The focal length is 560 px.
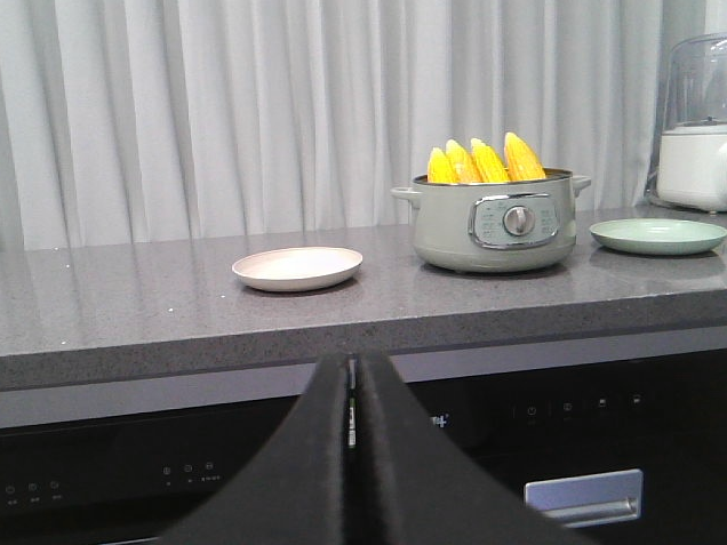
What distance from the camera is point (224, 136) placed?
118.6 centimetres

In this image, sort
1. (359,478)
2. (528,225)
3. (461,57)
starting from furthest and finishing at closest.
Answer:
(461,57) > (528,225) > (359,478)

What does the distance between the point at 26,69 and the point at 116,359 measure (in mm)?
800

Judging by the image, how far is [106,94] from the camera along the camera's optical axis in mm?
1145

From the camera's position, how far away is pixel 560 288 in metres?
0.737

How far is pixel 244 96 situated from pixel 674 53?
918mm

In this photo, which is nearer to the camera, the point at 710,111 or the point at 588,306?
the point at 588,306

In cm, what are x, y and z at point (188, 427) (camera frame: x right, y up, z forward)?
(-20.4, -18.0, 66.7)

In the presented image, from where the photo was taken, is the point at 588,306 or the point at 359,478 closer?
the point at 359,478

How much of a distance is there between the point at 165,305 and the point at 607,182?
1024 mm

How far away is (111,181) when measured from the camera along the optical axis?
1.183 metres

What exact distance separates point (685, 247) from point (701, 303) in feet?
0.544

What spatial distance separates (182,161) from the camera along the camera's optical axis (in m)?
1.202

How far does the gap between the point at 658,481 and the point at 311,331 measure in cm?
51.0

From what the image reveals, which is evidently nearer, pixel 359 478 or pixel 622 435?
pixel 359 478

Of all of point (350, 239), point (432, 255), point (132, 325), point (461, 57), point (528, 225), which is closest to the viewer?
point (132, 325)

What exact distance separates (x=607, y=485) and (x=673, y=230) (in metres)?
0.449

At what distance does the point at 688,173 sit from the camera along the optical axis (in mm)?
1194

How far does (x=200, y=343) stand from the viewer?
637 mm

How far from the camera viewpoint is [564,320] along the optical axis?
2.258 feet

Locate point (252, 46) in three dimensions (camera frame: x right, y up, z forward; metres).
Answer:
(-0.229, 0.466, 1.151)

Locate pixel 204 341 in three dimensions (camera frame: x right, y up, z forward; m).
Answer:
(-0.178, -0.077, 0.637)

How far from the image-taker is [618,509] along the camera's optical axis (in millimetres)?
782
